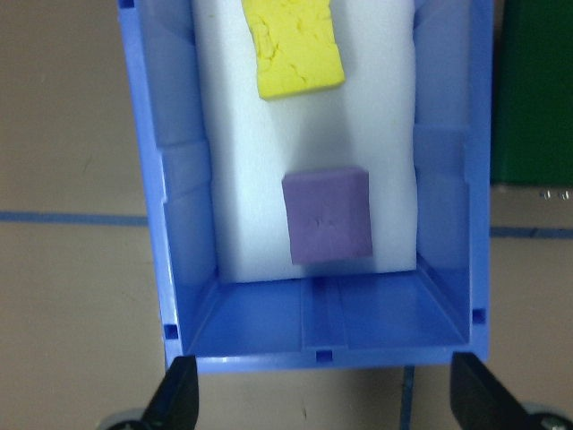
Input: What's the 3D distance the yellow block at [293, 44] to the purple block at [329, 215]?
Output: It's about 11.7 cm.
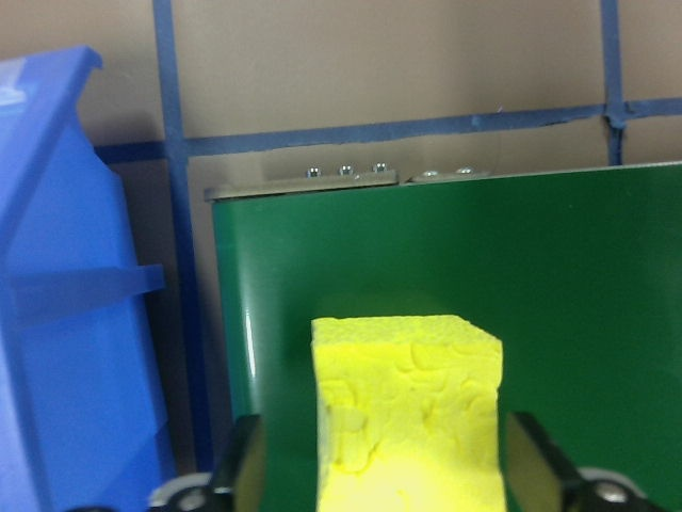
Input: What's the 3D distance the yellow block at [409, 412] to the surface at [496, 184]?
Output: It's about 10.5 cm.
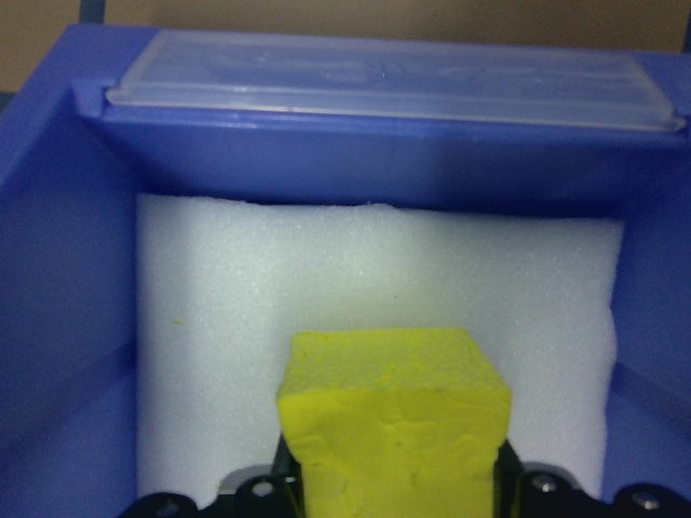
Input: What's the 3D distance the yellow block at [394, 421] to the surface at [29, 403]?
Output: It's about 9.3 cm.
